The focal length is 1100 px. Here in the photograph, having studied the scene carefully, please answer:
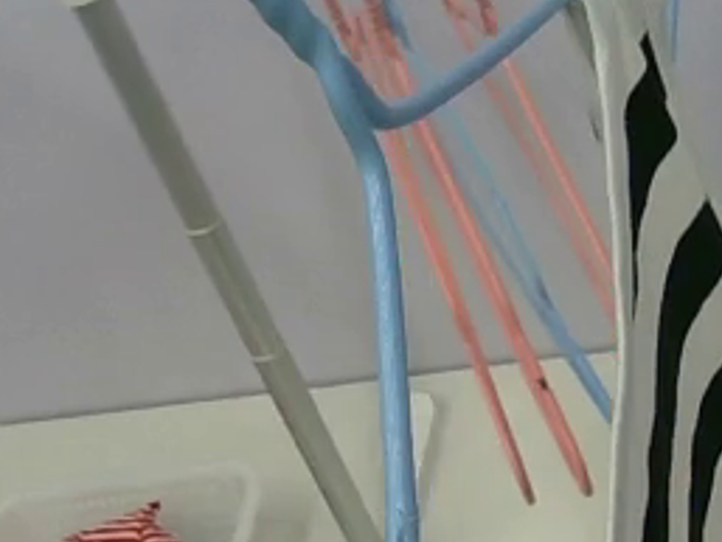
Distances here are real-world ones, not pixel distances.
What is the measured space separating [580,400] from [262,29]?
15.25 inches

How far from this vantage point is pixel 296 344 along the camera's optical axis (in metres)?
1.021

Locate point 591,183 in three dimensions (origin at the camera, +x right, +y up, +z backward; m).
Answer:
(0.174, 0.064, -0.841)

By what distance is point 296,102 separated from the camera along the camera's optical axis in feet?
2.795

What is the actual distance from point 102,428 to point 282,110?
1.434 ft

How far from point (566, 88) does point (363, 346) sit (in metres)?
0.323

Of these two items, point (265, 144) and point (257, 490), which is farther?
point (265, 144)

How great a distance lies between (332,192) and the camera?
0.899 m

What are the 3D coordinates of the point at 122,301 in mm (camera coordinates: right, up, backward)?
(-219, -31, -1031)

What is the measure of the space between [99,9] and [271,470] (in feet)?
1.737

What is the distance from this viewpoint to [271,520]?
0.932 m

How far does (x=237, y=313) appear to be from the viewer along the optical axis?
65.9cm

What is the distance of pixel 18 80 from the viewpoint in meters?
0.890

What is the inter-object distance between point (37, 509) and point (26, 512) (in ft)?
0.036

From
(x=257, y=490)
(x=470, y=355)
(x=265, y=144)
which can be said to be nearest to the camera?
(x=257, y=490)

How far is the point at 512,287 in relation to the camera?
0.928 meters

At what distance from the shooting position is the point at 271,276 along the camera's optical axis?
97.3 cm

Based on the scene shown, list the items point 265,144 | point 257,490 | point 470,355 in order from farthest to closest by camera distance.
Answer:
point 470,355 > point 265,144 > point 257,490

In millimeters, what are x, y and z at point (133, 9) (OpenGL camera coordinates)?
(-162, 183, -829)

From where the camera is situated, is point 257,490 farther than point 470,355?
No

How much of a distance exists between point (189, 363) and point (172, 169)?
0.494 m

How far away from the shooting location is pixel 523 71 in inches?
31.16
